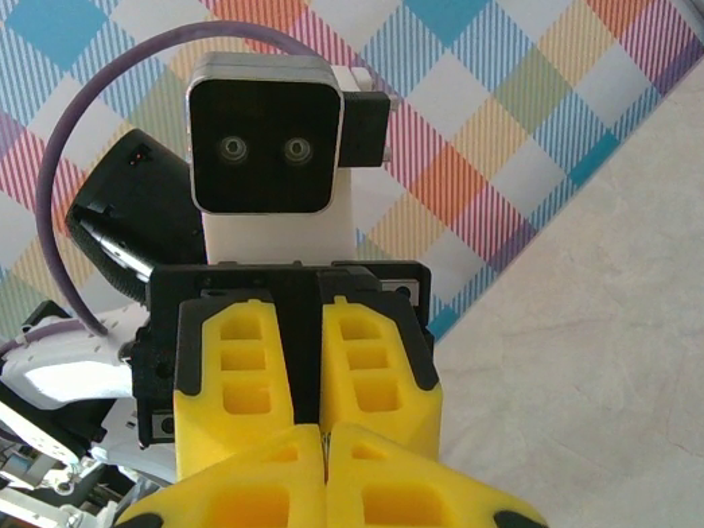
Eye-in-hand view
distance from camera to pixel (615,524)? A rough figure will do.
Approx. 0.42 m.

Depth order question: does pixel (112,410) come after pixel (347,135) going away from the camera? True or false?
True.

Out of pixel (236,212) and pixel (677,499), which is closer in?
Pixel (236,212).

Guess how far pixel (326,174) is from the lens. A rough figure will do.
Approx. 0.16 m.

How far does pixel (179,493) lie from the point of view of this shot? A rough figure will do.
Approx. 0.07 m.

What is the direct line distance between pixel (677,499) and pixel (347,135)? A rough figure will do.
Approx. 0.40 m.

